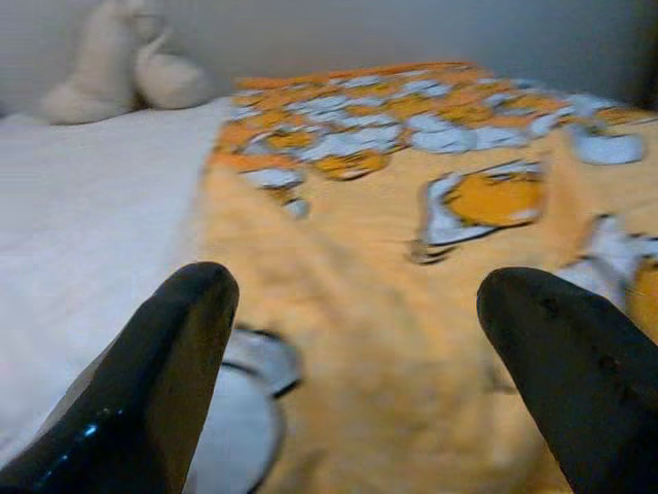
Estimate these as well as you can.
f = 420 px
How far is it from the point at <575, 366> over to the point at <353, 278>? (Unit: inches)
11.5 inches
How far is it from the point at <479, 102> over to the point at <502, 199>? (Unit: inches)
20.4 inches
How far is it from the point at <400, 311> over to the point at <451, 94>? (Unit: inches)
32.6 inches
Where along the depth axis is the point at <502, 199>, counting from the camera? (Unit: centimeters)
49.3 centimeters
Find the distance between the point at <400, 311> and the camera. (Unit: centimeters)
34.9 centimeters
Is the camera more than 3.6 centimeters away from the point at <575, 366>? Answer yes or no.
yes
